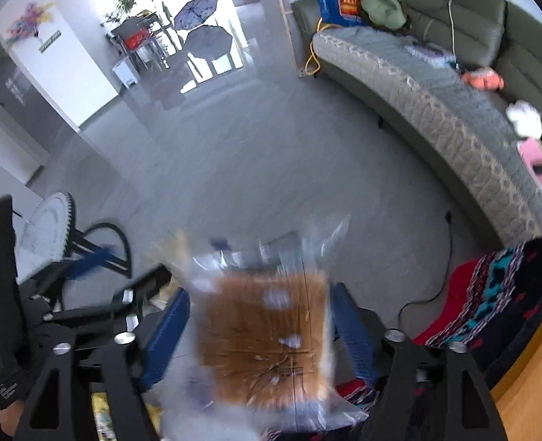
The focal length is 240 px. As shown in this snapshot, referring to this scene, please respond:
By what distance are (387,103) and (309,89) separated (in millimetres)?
704

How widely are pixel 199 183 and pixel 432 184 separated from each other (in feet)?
3.784

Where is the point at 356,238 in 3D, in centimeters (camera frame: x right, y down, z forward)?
(33.3, 6.9, 88.2)

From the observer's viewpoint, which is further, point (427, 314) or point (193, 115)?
point (193, 115)

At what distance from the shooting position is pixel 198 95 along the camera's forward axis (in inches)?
66.24

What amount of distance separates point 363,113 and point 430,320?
1.083 m

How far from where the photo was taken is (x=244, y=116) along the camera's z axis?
137.2 centimetres

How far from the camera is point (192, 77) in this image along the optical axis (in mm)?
1928

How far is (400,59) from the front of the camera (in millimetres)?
710

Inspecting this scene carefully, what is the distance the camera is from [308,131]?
118.7 centimetres

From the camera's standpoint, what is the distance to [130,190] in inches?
51.37

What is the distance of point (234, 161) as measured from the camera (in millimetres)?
1198

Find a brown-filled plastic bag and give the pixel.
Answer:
(264, 339)

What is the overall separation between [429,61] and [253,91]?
1.174 m

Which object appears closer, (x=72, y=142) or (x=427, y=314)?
(x=427, y=314)

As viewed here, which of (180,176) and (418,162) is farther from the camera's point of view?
(180,176)

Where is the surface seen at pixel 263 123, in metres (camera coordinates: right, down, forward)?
(-0.038, -0.563, 1.295)

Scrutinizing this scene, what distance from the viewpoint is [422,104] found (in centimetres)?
62.6
